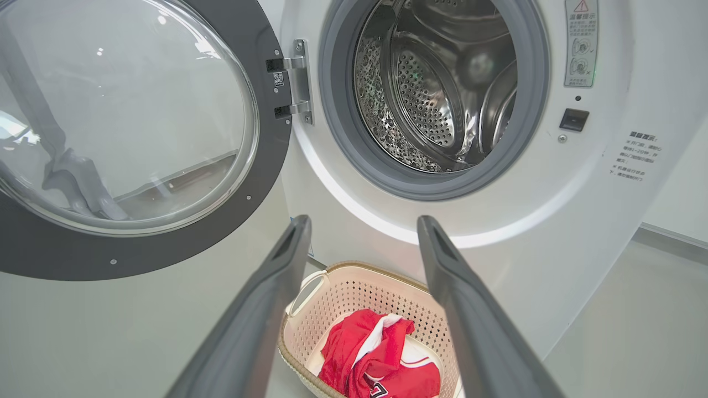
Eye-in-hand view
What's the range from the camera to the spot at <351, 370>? 357 mm
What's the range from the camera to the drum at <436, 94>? 650 mm
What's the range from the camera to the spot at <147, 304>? 590 mm
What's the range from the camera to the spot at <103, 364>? 479 mm
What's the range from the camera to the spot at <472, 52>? 565 mm
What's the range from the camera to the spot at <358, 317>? 469 mm
